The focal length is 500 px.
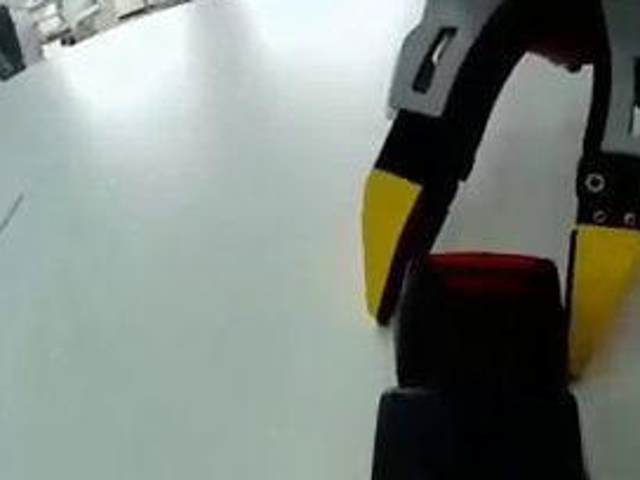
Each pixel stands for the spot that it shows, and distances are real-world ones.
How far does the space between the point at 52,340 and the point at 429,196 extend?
181 mm

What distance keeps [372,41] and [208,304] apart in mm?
258

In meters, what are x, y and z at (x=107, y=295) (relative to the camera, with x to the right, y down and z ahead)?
(-0.102, 0.021, 0.220)

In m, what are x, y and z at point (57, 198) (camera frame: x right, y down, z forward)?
(-0.181, -0.035, 0.306)

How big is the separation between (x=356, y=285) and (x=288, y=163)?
96mm

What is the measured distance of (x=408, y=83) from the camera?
163 mm

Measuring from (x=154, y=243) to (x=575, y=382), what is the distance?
0.196 meters

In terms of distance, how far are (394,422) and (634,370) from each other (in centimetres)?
8.5

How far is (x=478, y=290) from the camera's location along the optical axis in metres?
0.136

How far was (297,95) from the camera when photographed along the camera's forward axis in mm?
317

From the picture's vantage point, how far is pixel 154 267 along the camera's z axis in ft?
0.736

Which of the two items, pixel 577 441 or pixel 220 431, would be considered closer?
pixel 577 441

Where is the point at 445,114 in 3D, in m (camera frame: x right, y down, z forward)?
(0.039, -0.042, 0.156)

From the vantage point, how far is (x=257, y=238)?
219 mm

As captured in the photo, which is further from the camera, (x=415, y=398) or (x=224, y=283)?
(x=224, y=283)

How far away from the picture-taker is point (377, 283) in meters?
0.163

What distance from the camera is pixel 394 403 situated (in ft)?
0.386

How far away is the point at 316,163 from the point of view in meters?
0.252

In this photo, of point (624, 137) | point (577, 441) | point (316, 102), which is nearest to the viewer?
point (577, 441)

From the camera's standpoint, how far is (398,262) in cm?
16.1

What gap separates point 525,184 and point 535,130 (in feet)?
0.162

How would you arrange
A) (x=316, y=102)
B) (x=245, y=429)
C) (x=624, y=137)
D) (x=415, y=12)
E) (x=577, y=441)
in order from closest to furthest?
(x=577, y=441)
(x=624, y=137)
(x=245, y=429)
(x=316, y=102)
(x=415, y=12)
